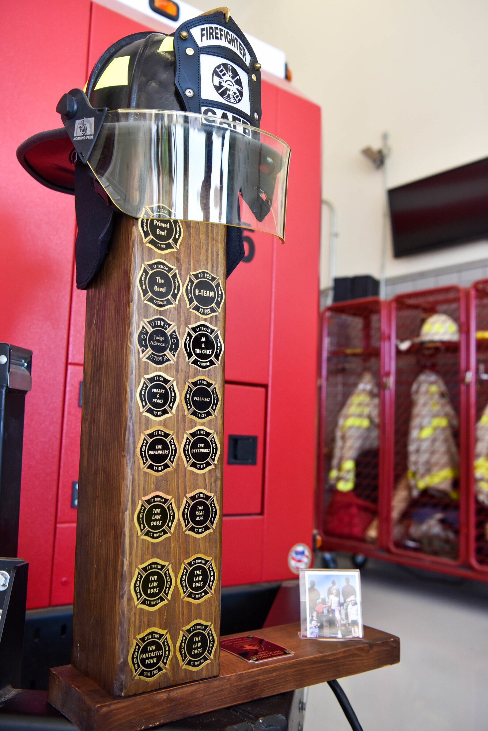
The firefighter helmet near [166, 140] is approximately 32.2 centimeters in width.
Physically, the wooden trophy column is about 65.3 centimeters in length.
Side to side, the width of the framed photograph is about 9.6 centimeters.
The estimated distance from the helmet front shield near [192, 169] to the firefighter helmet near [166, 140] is 5.0 centimeters.
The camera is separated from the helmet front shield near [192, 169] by 114.1 centimeters.
